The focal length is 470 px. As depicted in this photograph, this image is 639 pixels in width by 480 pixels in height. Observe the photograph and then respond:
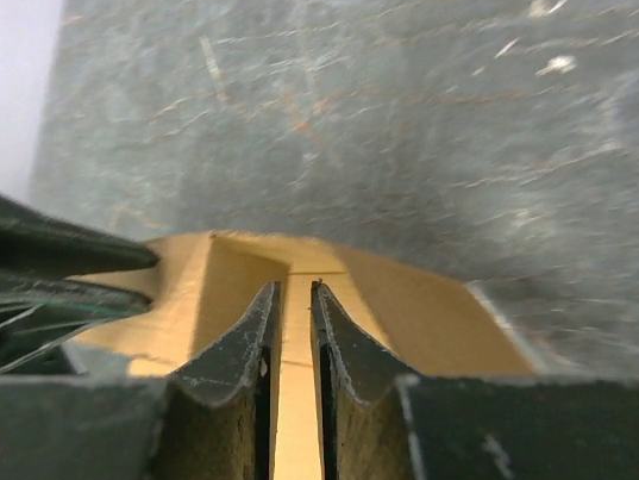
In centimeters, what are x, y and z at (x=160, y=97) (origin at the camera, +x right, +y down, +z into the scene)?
(-13.2, -11.8, 37.8)

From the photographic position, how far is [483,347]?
0.570 feet

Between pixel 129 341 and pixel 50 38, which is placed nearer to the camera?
pixel 129 341

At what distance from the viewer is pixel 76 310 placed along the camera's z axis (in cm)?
16.9

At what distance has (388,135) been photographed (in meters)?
0.23

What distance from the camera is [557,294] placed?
0.565 feet

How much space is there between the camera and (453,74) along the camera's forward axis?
0.667 ft

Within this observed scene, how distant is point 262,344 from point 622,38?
0.16 m

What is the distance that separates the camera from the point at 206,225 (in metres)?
0.32

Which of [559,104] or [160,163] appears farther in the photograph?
[160,163]

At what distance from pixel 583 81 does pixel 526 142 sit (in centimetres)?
2.7

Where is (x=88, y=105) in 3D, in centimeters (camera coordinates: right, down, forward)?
(-24.5, -14.3, 48.1)

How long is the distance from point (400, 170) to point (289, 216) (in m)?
0.08

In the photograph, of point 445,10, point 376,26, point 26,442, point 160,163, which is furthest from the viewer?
point 160,163

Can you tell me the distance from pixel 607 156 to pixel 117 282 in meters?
0.20

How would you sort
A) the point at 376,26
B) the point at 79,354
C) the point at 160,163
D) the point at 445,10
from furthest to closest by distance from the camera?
the point at 79,354 → the point at 160,163 → the point at 376,26 → the point at 445,10

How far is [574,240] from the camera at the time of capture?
0.555 ft

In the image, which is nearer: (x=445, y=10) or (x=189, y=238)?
(x=189, y=238)

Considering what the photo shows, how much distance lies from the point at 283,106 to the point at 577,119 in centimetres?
16.0

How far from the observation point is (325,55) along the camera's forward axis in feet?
0.84

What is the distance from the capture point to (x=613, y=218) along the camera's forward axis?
0.16 m

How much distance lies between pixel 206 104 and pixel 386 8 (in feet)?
0.50

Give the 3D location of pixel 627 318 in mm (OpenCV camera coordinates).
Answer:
(103, 26, 158)
